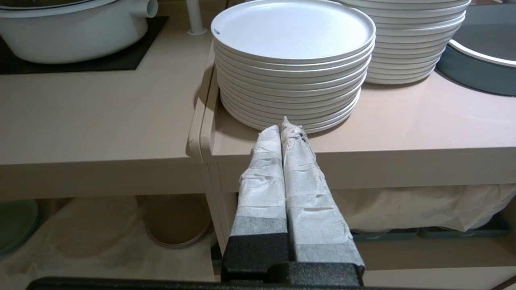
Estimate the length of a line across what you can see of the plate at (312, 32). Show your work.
Real size ≈ 22.9 cm
Opposite edges: (212, 32), (375, 32)
Apparent size = 375 - 212 = 163 px
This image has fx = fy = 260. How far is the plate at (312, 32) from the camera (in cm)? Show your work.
Distance from the camera = focal length × real size / apparent size = 260 × 22.9 / 163 = 36.5 cm
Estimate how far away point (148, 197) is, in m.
0.804
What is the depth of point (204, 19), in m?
0.722
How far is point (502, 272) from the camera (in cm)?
75.3
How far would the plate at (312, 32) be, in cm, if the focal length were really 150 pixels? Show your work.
Distance from the camera = focal length × real size / apparent size = 150 × 22.9 / 163 = 21.1 cm
